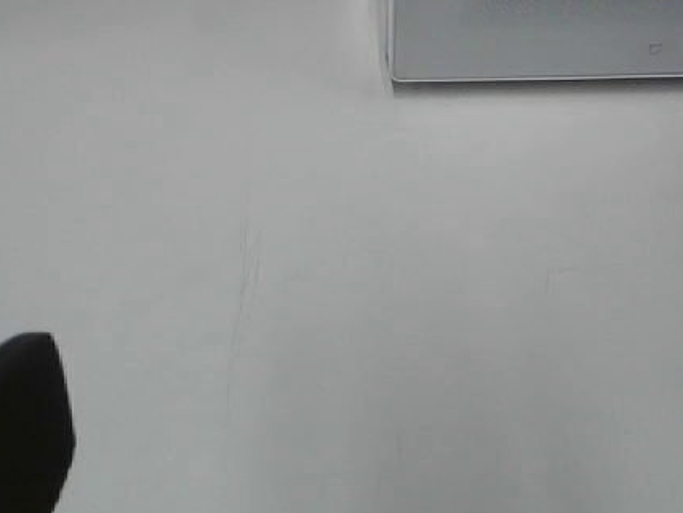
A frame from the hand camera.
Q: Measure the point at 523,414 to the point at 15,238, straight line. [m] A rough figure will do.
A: The Euclidean distance from the point at 523,414 to the point at 15,238 measures 0.29 metres.
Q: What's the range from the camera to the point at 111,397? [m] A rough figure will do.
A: The camera depth at the point at 111,397 is 0.40 metres.
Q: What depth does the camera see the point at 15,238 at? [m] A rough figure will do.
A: From the viewpoint of this photo, the point at 15,238 is 0.46 metres away.
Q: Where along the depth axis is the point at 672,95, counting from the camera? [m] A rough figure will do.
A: The distance from the camera to the point at 672,95 comes out to 0.51 metres.
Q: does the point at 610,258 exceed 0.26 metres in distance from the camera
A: yes
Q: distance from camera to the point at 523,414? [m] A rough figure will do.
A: The point at 523,414 sits 0.38 metres from the camera.
